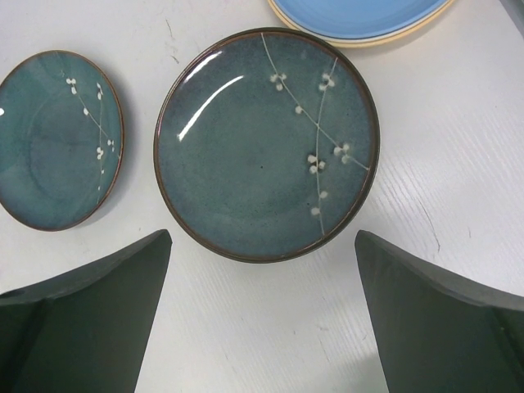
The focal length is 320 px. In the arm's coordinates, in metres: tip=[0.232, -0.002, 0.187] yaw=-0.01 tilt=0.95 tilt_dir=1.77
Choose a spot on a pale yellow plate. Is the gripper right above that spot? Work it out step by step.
Pale yellow plate: pixel (379, 40)
Where the gripper would land: (307, 225)
Offset right in the picture ≈ 0.065 m
Offset up in the picture ≈ 0.163 m
Picture right, in the arm's axes = (cos(yaw), sin(yaw)) = (cos(-0.01), sin(-0.01)) = (1.000, -0.010)
Picture up, in the arm's axes = (-sin(yaw), cos(yaw)) = (0.010, 1.000)
Move = offset right × picture right + offset up × picture up = 0.065 × (1.000, -0.010) + 0.163 × (0.010, 1.000) = (0.067, 0.162) m
New position = tip + move = (0.232, -0.002) + (0.067, 0.162) = (0.299, 0.160) m
Distance to move = √(0.067² + 0.162²) = 0.175 m
Lined up (within 0.02 m)? 0.175 ≥ 0.02, so no
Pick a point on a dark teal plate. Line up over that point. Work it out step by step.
Dark teal plate: pixel (266, 137)
Where the gripper would land: (307, 225)
Offset right in the picture ≈ -0.041 m
Offset up in the picture ≈ 0.088 m
Picture right, in the arm's axes = (cos(yaw), sin(yaw)) = (cos(-0.01), sin(-0.01)) = (1.000, -0.010)
Picture up, in the arm's axes = (-sin(yaw), cos(yaw)) = (0.010, 1.000)
Move = offset right × picture right + offset up × picture up = -0.041 × (1.000, -0.010) + 0.088 × (0.010, 1.000) = (-0.040, 0.088) m
New position = tip + move = (0.232, -0.002) + (-0.040, 0.088) = (0.192, 0.086) m
Distance to move = √((-0.040)² + 0.088²) = 0.097 m
Lined up before the move (within 0.02 m)? 0.097 ≥ 0.02, so no
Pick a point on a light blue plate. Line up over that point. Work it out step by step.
Light blue plate: pixel (342, 20)
Where the gripper would land: (307, 225)
Offset right in the picture ≈ 0.034 m
Offset up in the picture ≈ 0.190 m
Picture right, in the arm's axes = (cos(yaw), sin(yaw)) = (cos(-0.01), sin(-0.01)) = (1.000, -0.010)
Picture up, in the arm's axes = (-sin(yaw), cos(yaw)) = (0.010, 1.000)
Move = offset right × picture right + offset up × picture up = 0.034 × (1.000, -0.010) + 0.190 × (0.010, 1.000) = (0.036, 0.190) m
New position = tip + move = (0.232, -0.002) + (0.036, 0.190) = (0.268, 0.188) m
Distance to move = √(0.036² + 0.190²) = 0.193 m
Lined up before the move (within 0.02 m)? 0.193 ≥ 0.02, so no
